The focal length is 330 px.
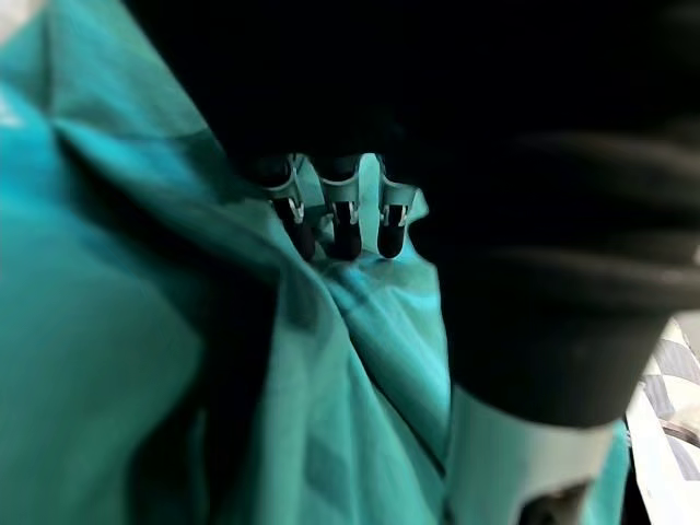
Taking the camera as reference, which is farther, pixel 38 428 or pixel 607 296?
pixel 38 428

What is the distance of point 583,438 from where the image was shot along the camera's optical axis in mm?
75

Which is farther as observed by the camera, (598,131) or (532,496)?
(532,496)

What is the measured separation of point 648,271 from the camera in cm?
6.2

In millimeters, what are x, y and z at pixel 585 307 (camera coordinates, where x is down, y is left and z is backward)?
(7, -44, -64)

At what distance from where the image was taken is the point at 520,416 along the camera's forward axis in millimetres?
77

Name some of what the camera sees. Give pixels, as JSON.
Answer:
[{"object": "teal cloth", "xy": [130, 360]}]

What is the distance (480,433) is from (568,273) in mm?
46

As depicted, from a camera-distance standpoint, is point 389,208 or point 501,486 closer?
point 501,486

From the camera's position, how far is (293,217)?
5.31 inches

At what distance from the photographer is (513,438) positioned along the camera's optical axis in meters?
0.078

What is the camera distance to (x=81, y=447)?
0.126 meters

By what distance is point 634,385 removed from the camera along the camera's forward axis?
0.074m

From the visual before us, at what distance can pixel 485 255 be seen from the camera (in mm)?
63

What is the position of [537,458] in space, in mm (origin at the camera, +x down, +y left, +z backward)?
(43, -41, -76)

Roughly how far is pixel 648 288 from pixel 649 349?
1.7cm
